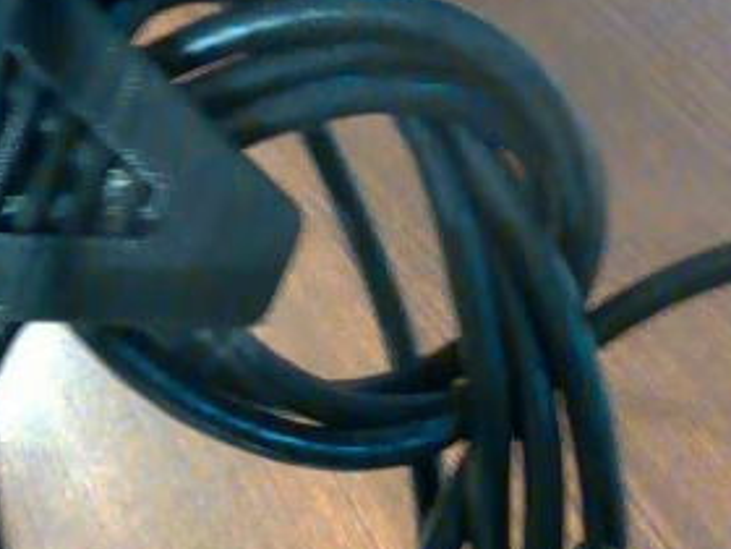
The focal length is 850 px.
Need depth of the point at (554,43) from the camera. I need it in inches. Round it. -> 19 in
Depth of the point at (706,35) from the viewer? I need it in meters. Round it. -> 0.47 m
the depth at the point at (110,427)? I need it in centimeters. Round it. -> 41 cm
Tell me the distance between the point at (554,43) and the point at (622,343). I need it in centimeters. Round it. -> 17 cm
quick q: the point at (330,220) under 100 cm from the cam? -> yes
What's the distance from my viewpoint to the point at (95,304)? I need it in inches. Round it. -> 4 in
